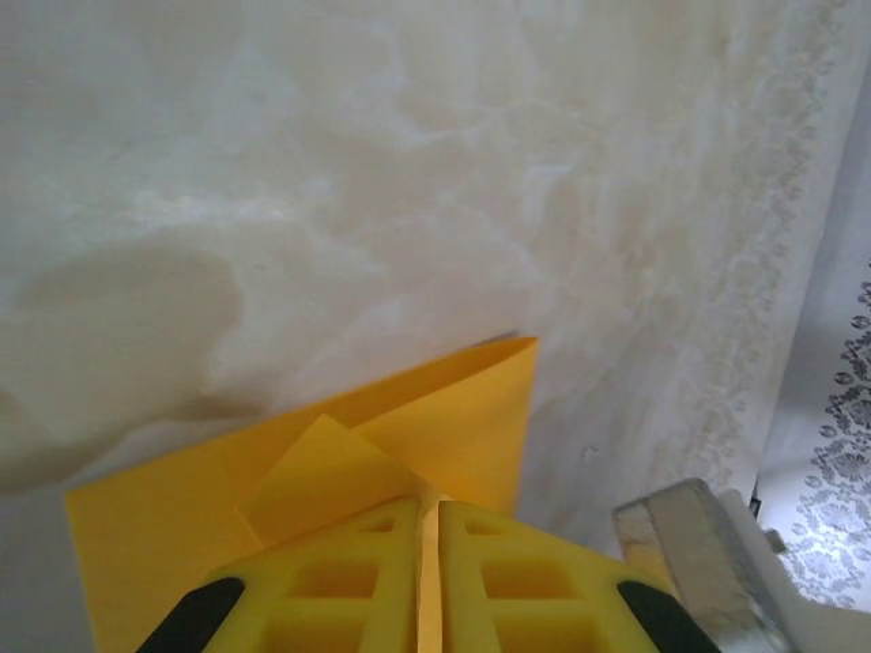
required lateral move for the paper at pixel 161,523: left
